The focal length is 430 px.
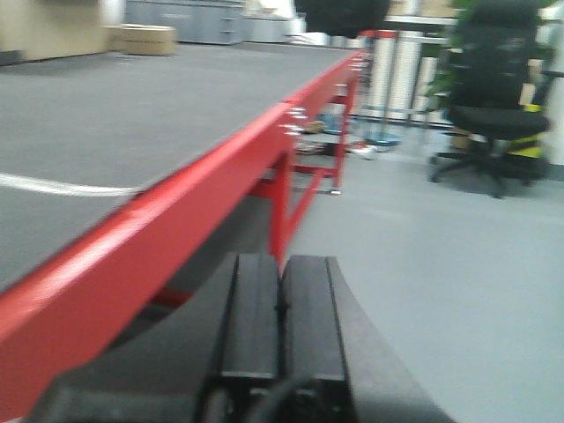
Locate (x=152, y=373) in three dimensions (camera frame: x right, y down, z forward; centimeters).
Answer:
(-1.9, 2.9, 6.9)

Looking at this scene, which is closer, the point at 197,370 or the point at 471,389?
the point at 197,370

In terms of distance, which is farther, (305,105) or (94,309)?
(305,105)

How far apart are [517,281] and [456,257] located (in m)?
0.255

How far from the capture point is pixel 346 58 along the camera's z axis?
2.166m

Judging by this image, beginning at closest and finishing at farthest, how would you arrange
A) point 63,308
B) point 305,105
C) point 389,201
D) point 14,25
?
point 63,308 → point 305,105 → point 14,25 → point 389,201

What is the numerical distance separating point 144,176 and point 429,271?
157.8 cm

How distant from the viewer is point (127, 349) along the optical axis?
75 millimetres

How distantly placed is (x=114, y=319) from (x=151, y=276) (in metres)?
0.104

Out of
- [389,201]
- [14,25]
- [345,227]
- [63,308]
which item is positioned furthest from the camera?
[389,201]

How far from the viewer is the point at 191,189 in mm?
543

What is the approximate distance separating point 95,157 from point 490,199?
2.509m

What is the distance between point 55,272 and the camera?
32.8 centimetres

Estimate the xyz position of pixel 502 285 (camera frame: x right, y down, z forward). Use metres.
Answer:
(0.931, 0.393, 1.760)

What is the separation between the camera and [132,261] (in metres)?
0.404

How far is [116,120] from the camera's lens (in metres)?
0.815

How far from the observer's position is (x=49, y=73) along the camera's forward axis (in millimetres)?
1300

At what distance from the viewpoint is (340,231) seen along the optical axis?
2156mm

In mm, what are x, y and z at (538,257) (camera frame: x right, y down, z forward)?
(1208, 314, 1977)

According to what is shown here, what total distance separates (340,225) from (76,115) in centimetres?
159.4

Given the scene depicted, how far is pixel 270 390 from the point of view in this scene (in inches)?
3.00

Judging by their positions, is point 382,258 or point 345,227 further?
point 345,227

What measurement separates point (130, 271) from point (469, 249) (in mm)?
1943
